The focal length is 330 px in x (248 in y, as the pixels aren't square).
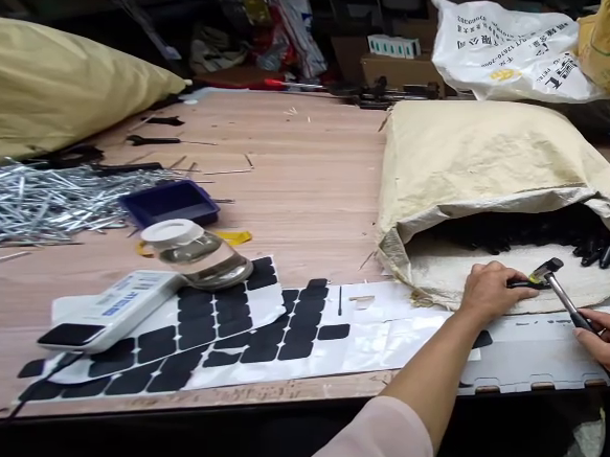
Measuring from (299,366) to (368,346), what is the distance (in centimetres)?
8.0

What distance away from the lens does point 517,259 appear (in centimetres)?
46.0

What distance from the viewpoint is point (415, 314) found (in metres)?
0.45

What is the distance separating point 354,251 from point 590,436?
0.50 metres

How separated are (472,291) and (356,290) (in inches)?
7.30

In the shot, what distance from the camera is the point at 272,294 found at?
57.2 cm

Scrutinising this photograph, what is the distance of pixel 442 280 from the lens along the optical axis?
482 mm

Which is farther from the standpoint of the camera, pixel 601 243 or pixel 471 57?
pixel 471 57

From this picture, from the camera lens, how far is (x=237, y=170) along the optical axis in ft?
2.99

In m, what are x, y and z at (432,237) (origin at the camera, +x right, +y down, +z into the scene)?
(0.190, 0.017, 0.554)

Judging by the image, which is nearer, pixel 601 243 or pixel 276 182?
pixel 601 243

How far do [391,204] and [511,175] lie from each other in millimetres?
218

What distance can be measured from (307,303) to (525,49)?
3.247ft

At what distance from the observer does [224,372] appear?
0.49m

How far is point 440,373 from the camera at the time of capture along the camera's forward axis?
0.30m

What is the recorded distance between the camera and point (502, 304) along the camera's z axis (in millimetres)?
367

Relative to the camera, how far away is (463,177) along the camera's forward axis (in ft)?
1.73

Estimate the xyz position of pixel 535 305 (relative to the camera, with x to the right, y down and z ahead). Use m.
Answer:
(0.286, 0.142, 0.382)

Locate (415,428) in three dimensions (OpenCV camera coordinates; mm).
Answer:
(73, 211, 251)

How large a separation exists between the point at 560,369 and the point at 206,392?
411mm
